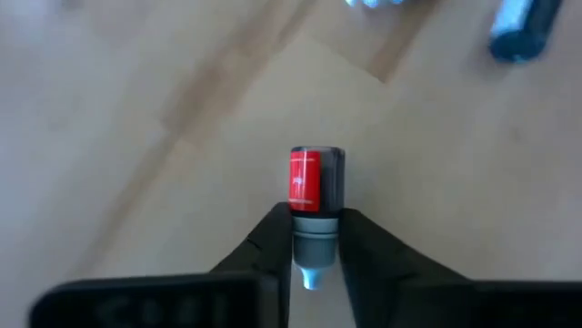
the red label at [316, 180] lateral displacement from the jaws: 0.3 cm left.
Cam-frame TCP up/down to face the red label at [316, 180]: Up.
